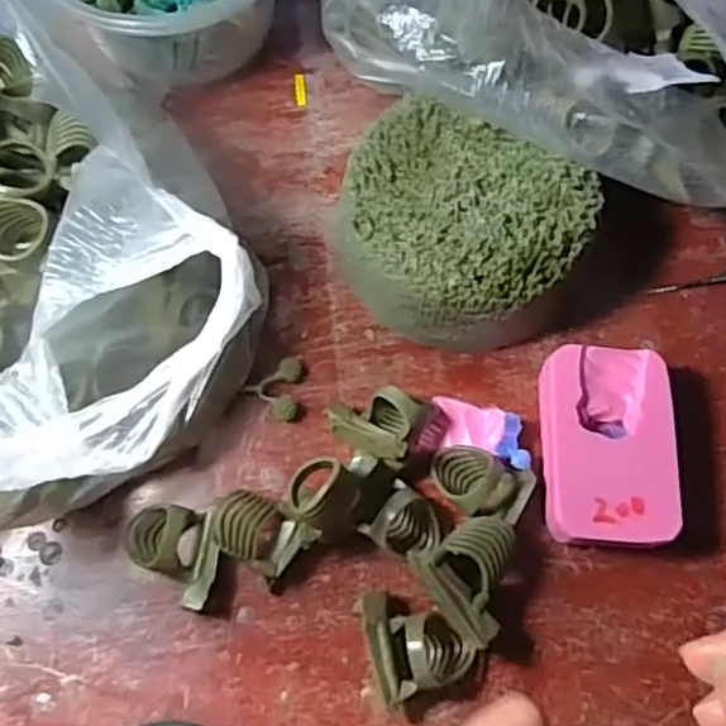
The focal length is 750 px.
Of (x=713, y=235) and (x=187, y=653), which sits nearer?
(x=187, y=653)

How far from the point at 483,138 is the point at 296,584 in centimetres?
18.7

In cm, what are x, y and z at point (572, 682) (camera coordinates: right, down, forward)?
(7.3, 11.0, 27.3)

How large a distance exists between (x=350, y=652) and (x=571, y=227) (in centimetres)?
17.5

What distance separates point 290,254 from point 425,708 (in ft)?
0.605

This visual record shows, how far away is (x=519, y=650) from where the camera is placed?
0.277m

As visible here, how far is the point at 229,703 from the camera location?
0.272 meters

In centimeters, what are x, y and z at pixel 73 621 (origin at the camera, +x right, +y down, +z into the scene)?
(-10.5, 9.3, 28.3)

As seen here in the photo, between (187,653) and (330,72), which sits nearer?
(187,653)

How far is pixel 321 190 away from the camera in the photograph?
1.117ft

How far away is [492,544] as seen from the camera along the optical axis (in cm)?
27.0

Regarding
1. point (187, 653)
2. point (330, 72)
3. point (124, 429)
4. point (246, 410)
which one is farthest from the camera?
point (330, 72)

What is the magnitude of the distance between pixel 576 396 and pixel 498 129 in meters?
0.111

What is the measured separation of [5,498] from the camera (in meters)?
0.241

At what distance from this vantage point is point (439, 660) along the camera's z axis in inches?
10.61

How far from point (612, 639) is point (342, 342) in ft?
0.491

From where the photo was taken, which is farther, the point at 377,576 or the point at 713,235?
the point at 713,235

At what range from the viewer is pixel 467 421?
0.298 metres

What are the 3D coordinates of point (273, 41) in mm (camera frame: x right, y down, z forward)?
(-46, -166, 373)

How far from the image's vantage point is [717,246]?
12.83 inches

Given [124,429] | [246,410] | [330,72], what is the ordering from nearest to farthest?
[124,429] < [246,410] < [330,72]

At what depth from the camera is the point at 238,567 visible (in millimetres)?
285

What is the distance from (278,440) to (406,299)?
7.6 cm
